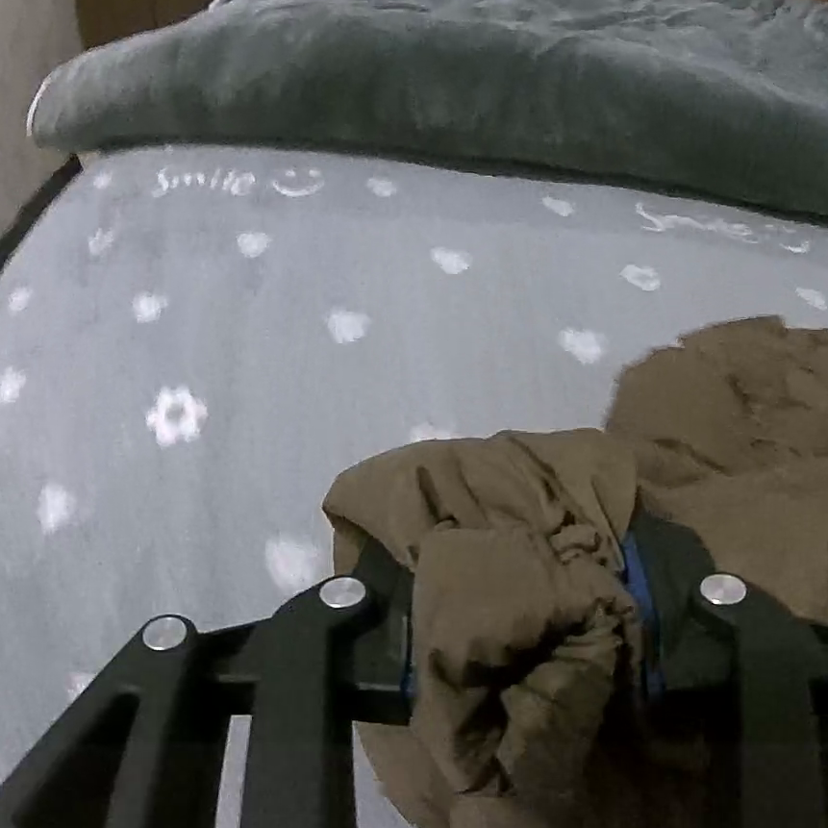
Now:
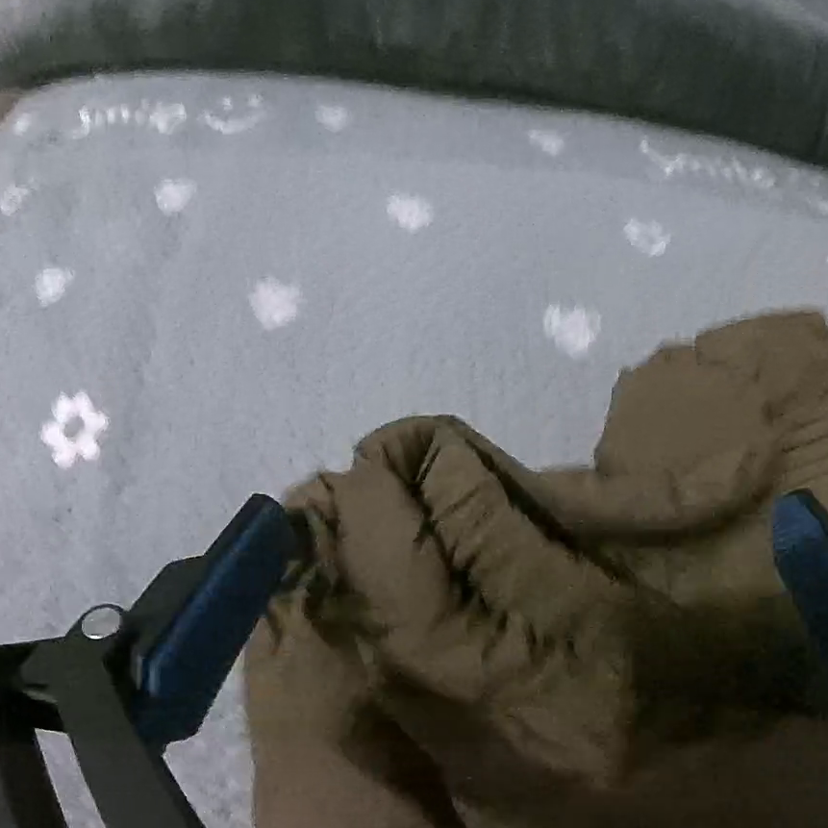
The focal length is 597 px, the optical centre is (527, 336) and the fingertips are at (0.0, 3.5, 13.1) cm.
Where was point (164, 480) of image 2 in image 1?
[257, 454]
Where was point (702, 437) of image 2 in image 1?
[686, 410]
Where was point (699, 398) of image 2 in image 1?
[682, 382]
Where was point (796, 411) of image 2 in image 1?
[762, 390]
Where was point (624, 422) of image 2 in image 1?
[625, 403]
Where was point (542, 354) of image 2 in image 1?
[562, 362]
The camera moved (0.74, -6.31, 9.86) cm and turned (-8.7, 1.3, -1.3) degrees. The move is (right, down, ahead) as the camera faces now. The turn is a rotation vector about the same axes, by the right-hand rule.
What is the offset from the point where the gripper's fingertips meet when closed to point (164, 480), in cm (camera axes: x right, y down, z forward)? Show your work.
Same point in image 1: (257, 454)
Lens distortion: too large to triangulate
Depth ≈ 28.4 cm
Right of the camera ≈ -20.4 cm
Down from the camera ≈ 8.1 cm
Offset = (right, down, depth) - fingertips = (-20.4, 8.1, 28.4) - (0.0, 3.5, 13.1) = (-20.4, 4.6, 15.3) cm
Between the fingers? no
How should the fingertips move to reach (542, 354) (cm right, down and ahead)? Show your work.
Same point in image 1: (562, 362)
Lens distortion: small
Without the rotation = (562, 362) rotated by (8.7, -1.3, 1.3) degrees = (549, 272)
Shift in y = 272 - 354 = -82 px
Pixels from centre = 272 - 336 = -64 px
Depth = (focal length * move down - pixels from centre * move ahead) / shift = (597 * (-6.31) - (-64) * 9.86) / (-82) = (-3767.07 - (-631.04)) / (-82) = -3136.03 / (-82) = 38.2 cm
Right of the camera = (x - centre x) * depth / focal length = (542 - 527) * 38.2 / 597 = 1.0 cm
Down from the camera = (y - centre y) * depth / focal length = (354 - 336) * 38.2 / 597 = 1.2 cm
Offset = (right, down, depth) - fingertips = (1.0, 1.2, 38.2) - (0.0, 3.5, 13.1) = (1.0, -2.3, 25.1) cm
Between the fingers? no
